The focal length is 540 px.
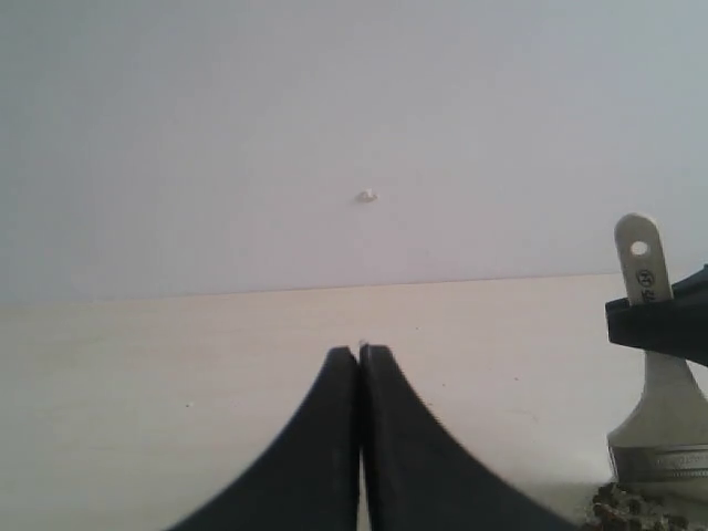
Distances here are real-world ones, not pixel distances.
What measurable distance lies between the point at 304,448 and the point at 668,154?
0.790 metres

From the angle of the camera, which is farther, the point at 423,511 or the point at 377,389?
the point at 377,389

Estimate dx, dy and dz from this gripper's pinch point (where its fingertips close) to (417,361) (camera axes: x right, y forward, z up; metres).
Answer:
(0.066, 0.439, -0.091)

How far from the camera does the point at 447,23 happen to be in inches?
23.99

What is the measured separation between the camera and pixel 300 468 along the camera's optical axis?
7.2 cm

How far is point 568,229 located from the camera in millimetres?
748

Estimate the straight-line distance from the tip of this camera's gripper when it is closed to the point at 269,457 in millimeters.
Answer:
46

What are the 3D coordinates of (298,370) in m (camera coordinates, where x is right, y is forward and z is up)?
(-0.053, 0.539, -0.128)

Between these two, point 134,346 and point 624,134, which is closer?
point 134,346

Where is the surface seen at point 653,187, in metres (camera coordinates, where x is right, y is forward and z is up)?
(0.408, 0.744, 0.072)

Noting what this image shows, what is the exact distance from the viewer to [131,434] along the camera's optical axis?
44.7cm

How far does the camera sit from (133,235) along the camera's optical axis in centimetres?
64.5

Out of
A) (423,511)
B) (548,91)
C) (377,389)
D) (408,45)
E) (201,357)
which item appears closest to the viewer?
(423,511)

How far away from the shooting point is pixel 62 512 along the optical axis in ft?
1.220

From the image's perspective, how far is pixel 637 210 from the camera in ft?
2.481

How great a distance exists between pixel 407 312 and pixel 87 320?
0.370 m

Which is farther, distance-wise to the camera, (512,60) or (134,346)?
(512,60)

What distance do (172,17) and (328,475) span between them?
581mm

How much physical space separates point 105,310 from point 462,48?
0.516 m

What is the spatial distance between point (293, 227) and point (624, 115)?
44.0 centimetres

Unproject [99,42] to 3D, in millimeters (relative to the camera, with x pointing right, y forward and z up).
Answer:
(-256, 558, 201)

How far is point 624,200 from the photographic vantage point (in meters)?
0.746

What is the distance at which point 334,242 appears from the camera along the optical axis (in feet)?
2.283

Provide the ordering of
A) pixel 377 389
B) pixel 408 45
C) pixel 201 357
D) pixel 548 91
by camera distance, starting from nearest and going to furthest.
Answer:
1. pixel 377 389
2. pixel 201 357
3. pixel 408 45
4. pixel 548 91

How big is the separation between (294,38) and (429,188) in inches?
9.54

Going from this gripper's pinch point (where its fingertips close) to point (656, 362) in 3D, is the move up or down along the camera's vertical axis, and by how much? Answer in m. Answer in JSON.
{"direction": "down", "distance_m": 0.029}

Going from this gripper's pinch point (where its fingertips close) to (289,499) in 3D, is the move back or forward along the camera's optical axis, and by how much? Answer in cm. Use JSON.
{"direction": "back", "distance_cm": 5.5}
